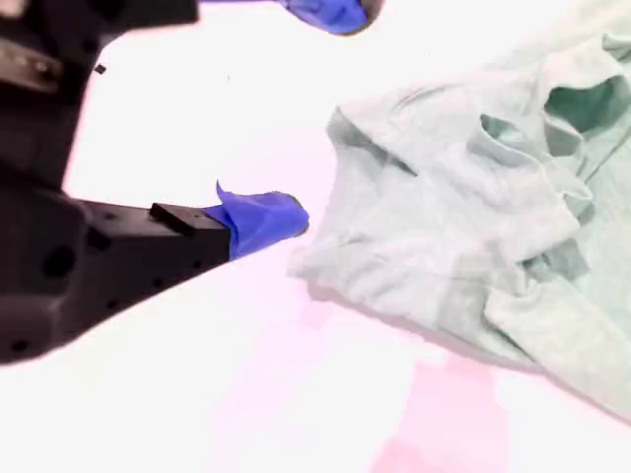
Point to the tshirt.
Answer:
[472, 216]

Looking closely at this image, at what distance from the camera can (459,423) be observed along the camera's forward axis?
0.421ft

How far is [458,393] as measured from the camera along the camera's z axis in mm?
130

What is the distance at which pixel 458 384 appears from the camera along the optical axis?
0.431 feet

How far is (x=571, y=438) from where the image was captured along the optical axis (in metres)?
0.11
